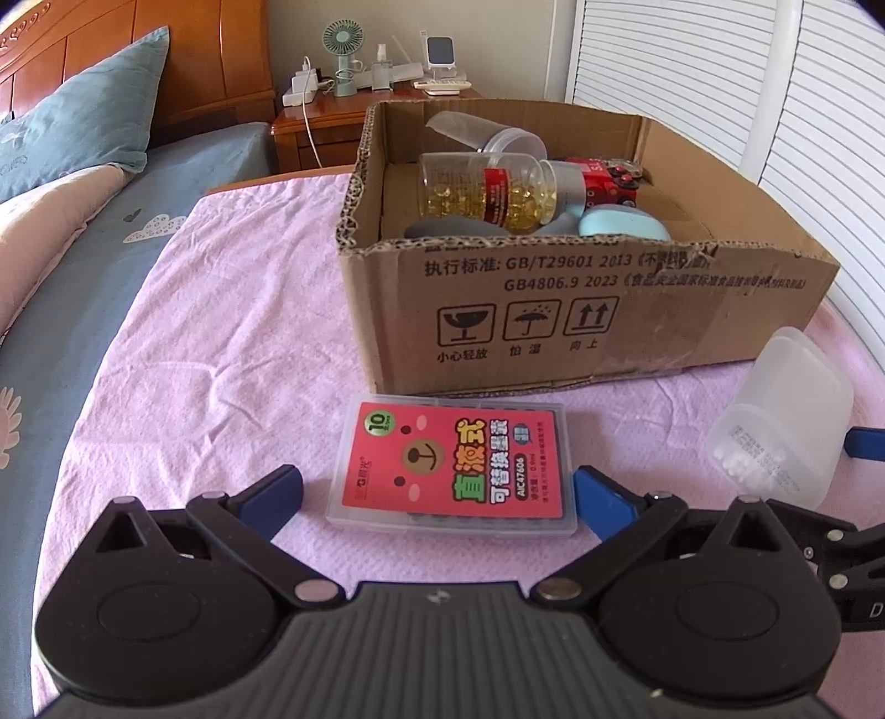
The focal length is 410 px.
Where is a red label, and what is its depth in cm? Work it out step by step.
Pixel: (416, 458)
Edge pixels: (349, 456), (559, 466)
Span in pixels = sqrt((559 - 349)**2 + (466 - 456)**2) = 210 px
Physical span ~ 7.7 cm
Distance from the camera = focal length * physical span / span in pixels = 410 * 7.7 / 210 = 15.0 cm
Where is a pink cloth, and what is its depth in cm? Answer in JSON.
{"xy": [228, 373], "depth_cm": 18.3}
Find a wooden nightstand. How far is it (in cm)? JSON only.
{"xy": [336, 118], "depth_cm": 68.7}
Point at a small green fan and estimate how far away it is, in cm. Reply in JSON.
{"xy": [342, 38], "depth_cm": 71.2}
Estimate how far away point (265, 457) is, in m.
0.156
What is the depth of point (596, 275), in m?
0.130
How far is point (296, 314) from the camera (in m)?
0.211
